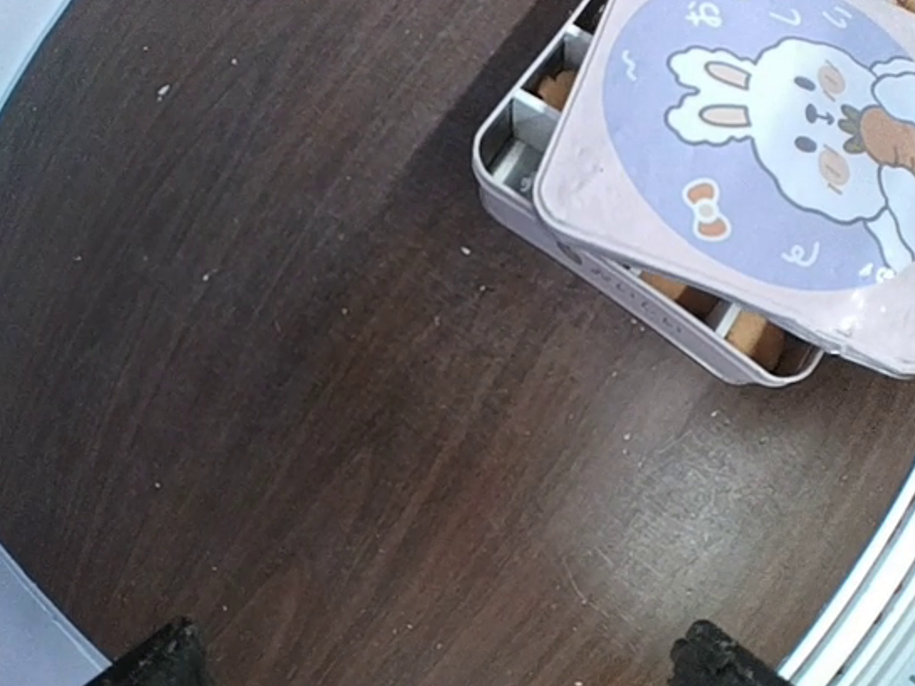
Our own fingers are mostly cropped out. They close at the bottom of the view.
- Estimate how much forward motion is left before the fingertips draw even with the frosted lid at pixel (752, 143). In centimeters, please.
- approximately 15.3cm
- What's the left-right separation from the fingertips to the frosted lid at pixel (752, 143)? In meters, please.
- 0.128m to the right
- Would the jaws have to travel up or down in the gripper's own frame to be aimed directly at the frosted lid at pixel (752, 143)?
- up
